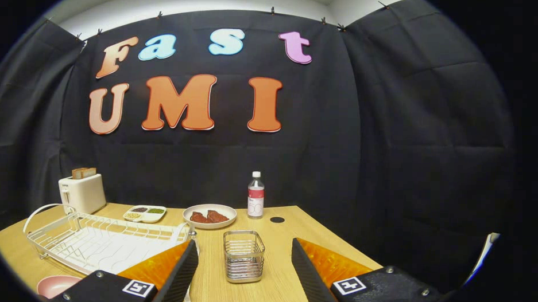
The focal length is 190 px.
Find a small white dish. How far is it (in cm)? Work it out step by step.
Location: (226, 210)
Edges: (183, 216), (236, 216)
Span in pixels = 236 - 183 = 53 px
True span ~ 19.6 cm
Distance = focal length * true span / span in pixels = 190 * 19.6 / 53 = 70.3 cm
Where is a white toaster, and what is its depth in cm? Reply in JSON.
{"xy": [83, 199], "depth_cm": 50.2}
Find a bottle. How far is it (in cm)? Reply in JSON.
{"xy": [256, 185], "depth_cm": 66.6}
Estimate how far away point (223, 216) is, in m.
0.657
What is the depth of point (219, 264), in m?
0.367
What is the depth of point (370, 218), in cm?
77.5
